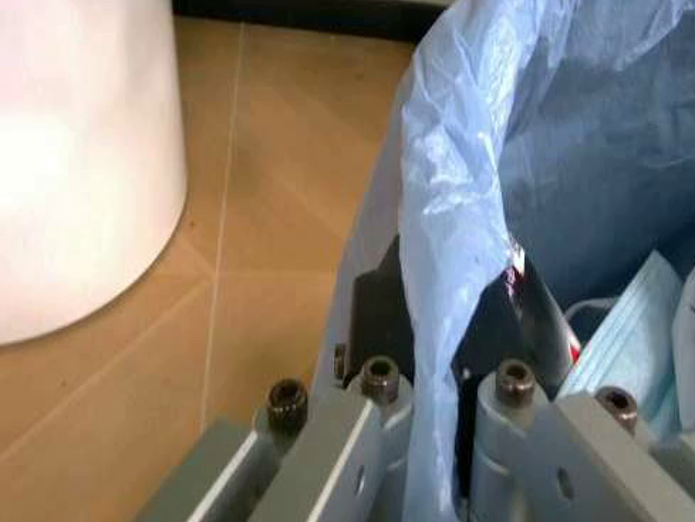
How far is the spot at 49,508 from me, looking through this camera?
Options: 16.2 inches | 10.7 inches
16.2 inches
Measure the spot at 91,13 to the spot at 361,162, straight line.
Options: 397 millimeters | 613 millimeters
397 millimeters
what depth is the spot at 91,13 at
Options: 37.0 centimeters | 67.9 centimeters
37.0 centimeters
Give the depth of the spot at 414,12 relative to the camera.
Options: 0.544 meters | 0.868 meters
0.868 meters
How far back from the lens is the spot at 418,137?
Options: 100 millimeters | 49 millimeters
100 millimeters
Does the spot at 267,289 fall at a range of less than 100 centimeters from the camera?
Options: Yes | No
Yes
